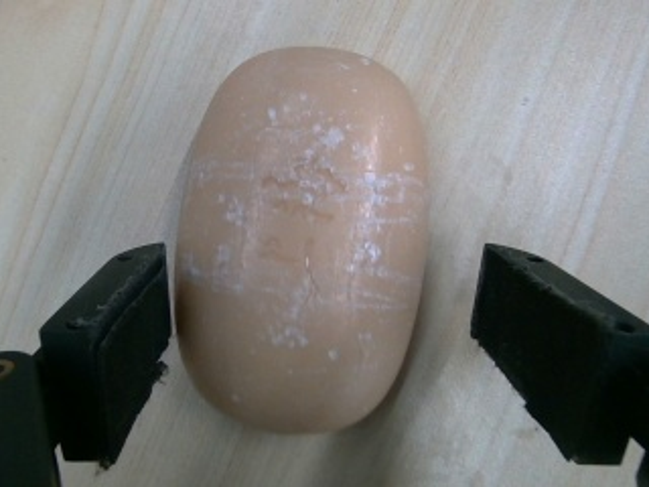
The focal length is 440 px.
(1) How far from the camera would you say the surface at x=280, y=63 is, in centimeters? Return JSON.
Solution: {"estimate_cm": 10.1}
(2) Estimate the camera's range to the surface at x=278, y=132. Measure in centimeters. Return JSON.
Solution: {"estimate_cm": 9.6}
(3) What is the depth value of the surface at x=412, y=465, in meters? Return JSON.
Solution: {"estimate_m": 0.119}
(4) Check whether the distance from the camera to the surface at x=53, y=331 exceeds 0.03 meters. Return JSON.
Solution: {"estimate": true}
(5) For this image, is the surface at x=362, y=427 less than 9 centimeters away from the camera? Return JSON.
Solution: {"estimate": false}
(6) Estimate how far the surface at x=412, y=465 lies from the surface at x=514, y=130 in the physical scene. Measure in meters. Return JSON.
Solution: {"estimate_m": 0.095}
